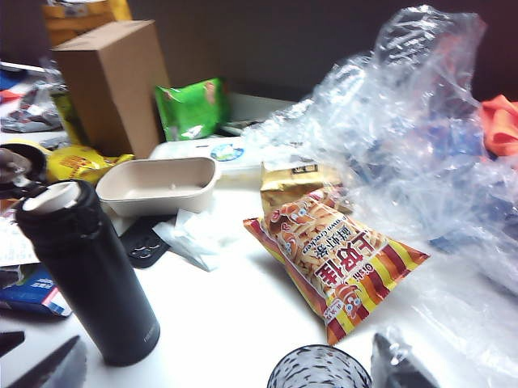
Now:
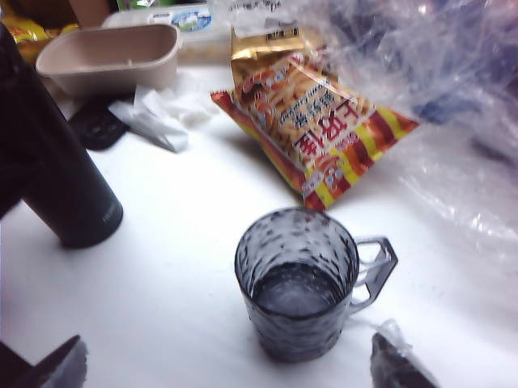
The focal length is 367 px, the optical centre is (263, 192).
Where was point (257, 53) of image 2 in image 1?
[283, 185]
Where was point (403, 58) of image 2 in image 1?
[409, 201]
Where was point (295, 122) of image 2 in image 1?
[317, 252]
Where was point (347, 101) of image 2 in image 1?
[362, 234]
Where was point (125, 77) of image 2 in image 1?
[169, 202]
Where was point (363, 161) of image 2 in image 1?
[379, 290]
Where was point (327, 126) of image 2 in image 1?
[345, 257]
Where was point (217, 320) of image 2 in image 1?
out of view
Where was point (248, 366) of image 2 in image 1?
out of view
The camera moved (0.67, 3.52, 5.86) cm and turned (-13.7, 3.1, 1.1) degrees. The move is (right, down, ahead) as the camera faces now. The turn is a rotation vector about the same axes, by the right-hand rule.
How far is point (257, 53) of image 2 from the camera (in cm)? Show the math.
In image 1: (283, 185)
Lens distortion: small
Corrected for the turn = (283, 185) rotated by (13.7, -3.1, -1.1) degrees = (262, 95)
Parallax in y = 95 - 53 = 42 px
Pixels from centre = 95 - 192 = -97 px
Depth = (focal length * move down - pixels from centre * move ahead) / parallax = (367 * 3.52 - (-97) * 5.86) / 42 = (1291.84 - (-568.42)) / 42 = 1860.26 / 42 = 44.3 cm
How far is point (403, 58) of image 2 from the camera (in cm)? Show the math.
In image 1: (409, 201)
Lens distortion: small
Corrected for the turn = (409, 201) rotated by (13.7, -3.1, -1.1) degrees = (389, 110)
Parallax in y = 110 - 58 = 52 px
Pixels from centre = 110 - 192 = -82 px
Depth = (focal length * move down - pixels from centre * move ahead) / parallax = (367 * 3.52 - (-82) * 5.86) / 52 = (1291.84 - (-480.52)) / 52 = 1772.36 / 52 = 34.1 cm
